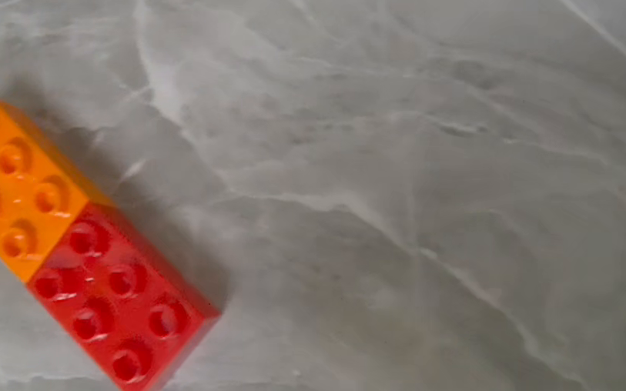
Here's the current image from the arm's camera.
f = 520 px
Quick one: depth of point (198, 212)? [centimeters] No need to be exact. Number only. 17
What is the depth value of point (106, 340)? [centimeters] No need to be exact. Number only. 14
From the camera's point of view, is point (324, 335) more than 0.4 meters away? no
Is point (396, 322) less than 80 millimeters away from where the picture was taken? no
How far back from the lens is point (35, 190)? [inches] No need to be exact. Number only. 6
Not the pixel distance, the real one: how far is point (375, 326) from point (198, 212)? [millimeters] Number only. 65
